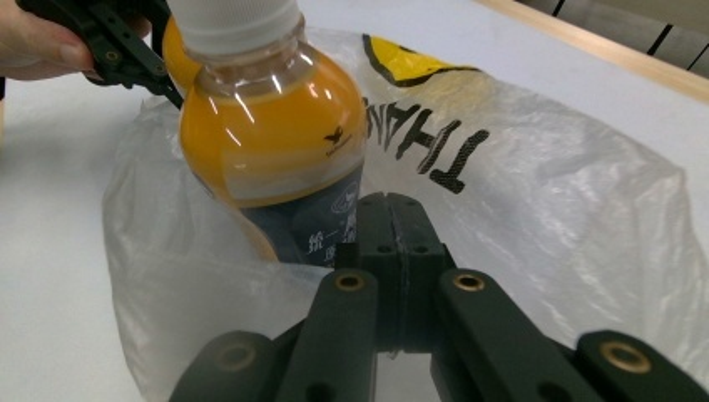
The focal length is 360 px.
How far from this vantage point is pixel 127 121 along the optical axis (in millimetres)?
339

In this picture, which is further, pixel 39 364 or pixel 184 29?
pixel 39 364

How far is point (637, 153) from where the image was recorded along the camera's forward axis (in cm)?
25.1

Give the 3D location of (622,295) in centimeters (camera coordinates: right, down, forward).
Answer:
(14.2, 5.0, 19.0)

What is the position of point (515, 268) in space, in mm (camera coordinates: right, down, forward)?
(92, 39, 206)

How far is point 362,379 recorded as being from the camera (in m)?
0.049

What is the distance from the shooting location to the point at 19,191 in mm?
291

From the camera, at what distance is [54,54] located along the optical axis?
0.617 ft

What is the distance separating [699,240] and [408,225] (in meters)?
0.217

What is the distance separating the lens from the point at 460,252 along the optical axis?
216 millimetres

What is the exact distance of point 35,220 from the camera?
26.9 centimetres

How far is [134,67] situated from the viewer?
0.194 m

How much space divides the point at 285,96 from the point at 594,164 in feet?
0.761

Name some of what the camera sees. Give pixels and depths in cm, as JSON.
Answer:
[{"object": "bottle", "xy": [270, 136], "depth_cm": 9.8}]

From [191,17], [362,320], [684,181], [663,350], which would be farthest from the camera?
[684,181]

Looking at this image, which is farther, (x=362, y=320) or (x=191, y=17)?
(x=191, y=17)

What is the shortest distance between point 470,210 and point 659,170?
0.133 metres

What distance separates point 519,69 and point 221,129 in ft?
1.015
